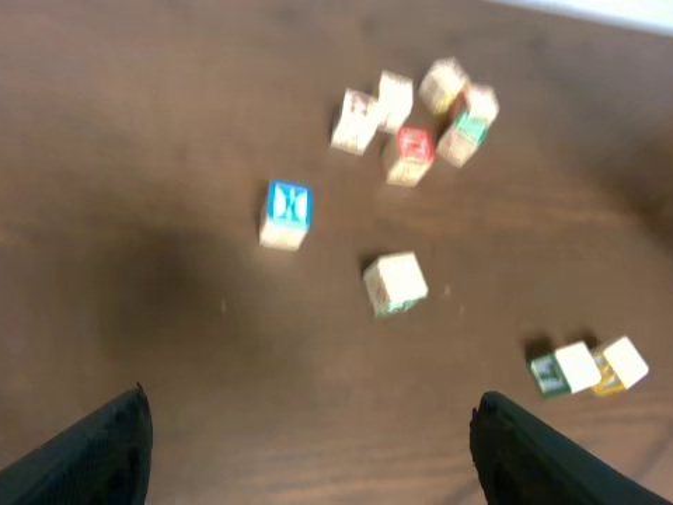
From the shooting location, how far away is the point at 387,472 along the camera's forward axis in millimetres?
280

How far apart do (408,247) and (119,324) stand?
217 mm

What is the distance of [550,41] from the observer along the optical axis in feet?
1.957

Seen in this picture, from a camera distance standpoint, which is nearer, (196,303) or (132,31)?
(196,303)

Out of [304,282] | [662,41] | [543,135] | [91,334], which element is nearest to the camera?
[91,334]

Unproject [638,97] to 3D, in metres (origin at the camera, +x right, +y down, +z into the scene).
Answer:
(0.391, -0.201, 0.605)

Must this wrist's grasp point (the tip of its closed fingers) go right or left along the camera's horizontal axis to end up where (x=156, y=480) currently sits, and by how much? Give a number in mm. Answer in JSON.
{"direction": "left", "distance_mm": 90}

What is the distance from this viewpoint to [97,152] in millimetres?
310

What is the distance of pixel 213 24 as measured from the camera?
15.99 inches

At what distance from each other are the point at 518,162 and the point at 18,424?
455mm

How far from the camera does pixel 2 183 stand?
278mm

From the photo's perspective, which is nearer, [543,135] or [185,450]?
[185,450]

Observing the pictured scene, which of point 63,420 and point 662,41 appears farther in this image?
point 662,41

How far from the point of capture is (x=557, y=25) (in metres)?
0.624

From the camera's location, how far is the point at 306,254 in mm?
330

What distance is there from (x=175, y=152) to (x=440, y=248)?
8.68 inches

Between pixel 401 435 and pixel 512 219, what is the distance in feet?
0.743

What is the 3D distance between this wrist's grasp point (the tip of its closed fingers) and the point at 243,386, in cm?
19.2

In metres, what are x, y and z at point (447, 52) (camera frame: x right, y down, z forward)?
(0.122, -0.221, 0.508)

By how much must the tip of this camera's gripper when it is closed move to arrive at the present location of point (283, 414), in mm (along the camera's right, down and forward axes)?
(-26, 64, 179)

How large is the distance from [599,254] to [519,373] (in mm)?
169

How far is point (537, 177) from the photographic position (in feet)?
1.509

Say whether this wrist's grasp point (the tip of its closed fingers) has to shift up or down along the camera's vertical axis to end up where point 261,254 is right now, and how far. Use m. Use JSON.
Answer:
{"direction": "up", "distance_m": 0.032}

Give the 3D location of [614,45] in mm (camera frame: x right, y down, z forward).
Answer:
(390, -291, 654)

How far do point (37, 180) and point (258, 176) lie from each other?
0.149 meters

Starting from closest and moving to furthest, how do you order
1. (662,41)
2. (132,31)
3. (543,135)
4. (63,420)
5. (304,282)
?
(63,420) → (304,282) → (132,31) → (543,135) → (662,41)

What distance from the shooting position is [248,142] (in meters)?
0.359
